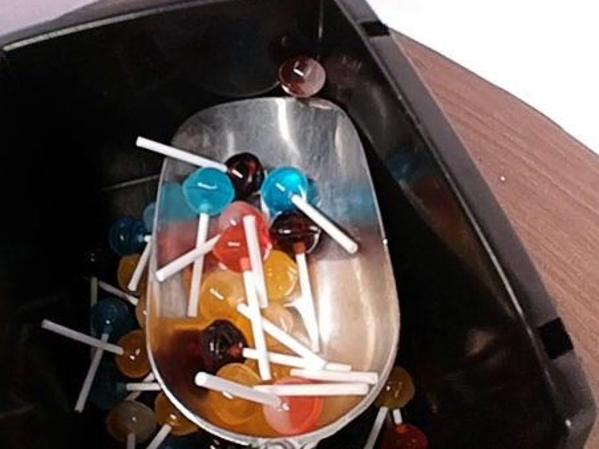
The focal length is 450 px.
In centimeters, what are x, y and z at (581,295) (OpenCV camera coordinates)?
(20.5, 5.1, 28.2)

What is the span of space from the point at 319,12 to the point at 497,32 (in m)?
0.374

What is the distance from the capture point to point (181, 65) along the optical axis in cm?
13.7

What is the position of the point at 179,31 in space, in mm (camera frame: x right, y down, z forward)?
(-36, -60, 128)

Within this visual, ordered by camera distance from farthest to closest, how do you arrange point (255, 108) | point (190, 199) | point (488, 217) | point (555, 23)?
1. point (555, 23)
2. point (255, 108)
3. point (190, 199)
4. point (488, 217)

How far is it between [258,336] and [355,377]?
0.026 m

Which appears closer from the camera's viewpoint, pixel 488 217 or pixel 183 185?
pixel 488 217

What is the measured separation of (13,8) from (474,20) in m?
0.544

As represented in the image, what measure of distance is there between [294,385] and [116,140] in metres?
0.107

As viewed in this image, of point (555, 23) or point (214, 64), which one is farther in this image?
point (555, 23)

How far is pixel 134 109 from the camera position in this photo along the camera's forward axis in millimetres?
144

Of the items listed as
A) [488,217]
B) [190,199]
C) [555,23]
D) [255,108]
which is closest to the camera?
[488,217]

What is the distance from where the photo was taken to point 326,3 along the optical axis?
0.137 m

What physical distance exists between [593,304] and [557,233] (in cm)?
6.5

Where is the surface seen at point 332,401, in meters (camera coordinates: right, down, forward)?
(0.008, 0.039, 0.094)

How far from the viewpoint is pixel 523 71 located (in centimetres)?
42.6

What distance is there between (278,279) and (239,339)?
0.019 meters

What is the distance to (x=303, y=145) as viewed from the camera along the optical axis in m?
0.138

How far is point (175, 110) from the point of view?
0.490 ft

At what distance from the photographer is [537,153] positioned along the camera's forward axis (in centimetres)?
37.4

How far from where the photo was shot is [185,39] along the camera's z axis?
5.12 inches

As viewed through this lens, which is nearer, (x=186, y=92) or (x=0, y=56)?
(x=0, y=56)

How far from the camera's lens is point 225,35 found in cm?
13.5
